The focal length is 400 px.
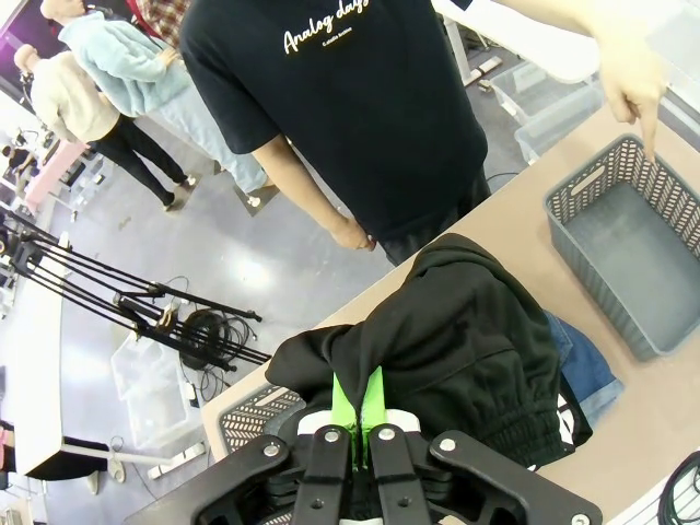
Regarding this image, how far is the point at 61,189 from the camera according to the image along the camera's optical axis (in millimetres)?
4182

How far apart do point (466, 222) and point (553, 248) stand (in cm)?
17.4

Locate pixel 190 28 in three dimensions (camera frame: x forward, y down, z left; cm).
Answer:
(49.0, -35.6, 23.9)

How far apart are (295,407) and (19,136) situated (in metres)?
4.976

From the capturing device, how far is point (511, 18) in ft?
2.953

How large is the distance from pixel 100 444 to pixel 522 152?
309.6 centimetres

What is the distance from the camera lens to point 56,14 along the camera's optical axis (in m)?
1.107

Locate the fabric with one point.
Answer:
(459, 340)

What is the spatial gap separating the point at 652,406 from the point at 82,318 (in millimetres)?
3799

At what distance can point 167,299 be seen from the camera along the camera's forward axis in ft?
7.866

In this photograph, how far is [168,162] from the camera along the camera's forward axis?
2.695m

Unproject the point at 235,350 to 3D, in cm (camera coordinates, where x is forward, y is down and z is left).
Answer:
(162.6, 36.7, 48.6)

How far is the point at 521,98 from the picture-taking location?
1.793 metres

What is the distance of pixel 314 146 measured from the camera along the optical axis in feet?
2.263

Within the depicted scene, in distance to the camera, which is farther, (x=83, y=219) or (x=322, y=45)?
(x=83, y=219)

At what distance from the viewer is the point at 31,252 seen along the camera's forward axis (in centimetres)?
112.9

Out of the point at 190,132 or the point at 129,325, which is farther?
the point at 190,132

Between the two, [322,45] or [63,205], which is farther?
[63,205]
